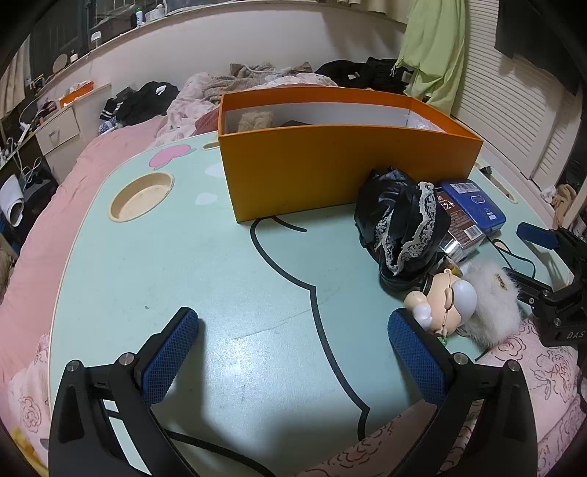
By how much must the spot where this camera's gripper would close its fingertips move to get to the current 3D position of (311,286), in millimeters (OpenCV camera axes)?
(13, -9, 13)

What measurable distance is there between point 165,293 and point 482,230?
25.4 centimetres

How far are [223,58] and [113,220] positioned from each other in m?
1.307

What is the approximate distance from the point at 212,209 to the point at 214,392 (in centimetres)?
14.6

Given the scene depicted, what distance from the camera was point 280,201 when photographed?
0.565 feet

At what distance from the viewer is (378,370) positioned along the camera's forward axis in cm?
10.8

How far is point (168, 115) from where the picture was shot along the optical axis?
0.721 metres

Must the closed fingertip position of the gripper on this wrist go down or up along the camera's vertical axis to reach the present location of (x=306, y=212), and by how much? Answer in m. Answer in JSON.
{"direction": "up", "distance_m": 0.062}

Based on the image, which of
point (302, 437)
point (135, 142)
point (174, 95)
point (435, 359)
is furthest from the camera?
point (174, 95)

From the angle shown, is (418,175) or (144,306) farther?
(418,175)

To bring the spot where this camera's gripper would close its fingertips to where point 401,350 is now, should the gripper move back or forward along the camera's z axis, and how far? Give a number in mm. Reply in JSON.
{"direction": "back", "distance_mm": 32}

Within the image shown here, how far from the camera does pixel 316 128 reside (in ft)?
0.418

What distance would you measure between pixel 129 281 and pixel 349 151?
0.191 metres

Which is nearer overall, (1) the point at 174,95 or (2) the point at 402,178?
(2) the point at 402,178

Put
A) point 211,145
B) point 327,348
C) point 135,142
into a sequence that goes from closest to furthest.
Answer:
point 327,348, point 211,145, point 135,142

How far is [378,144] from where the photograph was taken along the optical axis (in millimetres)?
144

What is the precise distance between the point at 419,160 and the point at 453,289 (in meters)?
0.117

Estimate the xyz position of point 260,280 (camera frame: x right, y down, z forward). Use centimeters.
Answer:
(-2.0, 2.2, 14.6)

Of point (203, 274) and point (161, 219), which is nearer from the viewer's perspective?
point (203, 274)

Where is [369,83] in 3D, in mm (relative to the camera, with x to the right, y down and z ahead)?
(446, -931, 991)

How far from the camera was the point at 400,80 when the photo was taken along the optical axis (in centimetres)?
89.5

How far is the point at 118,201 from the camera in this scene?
0.202 meters

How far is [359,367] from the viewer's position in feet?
0.362

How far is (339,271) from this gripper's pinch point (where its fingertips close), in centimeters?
4.1

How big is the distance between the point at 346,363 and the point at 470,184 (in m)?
0.223

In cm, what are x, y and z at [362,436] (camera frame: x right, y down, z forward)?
(3.8, 10.0, 8.4)
